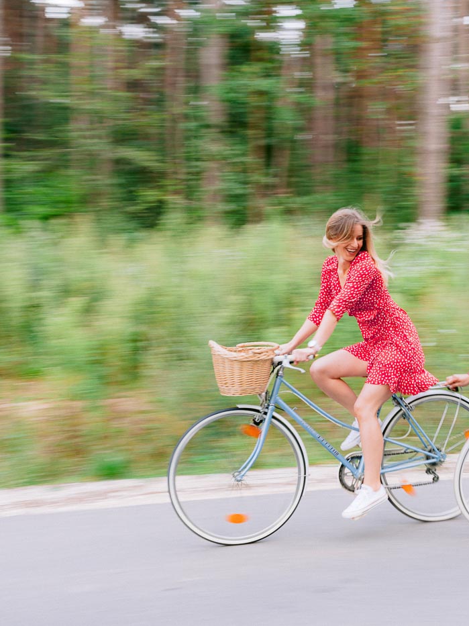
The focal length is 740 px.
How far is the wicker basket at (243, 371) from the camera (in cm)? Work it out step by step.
Edge pixels: (209, 346), (279, 346)
Real size ≈ 37.8 cm
Size in the image = 279 − 209 = 70 px
Depth = focal length × real size / size in the image = 740 × 37.8 / 70 = 399.6 cm
